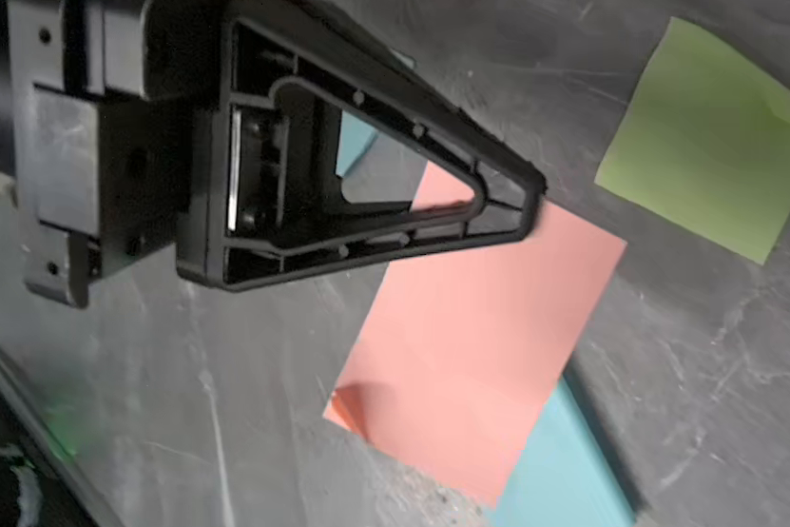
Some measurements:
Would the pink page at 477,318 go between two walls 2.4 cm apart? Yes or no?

no

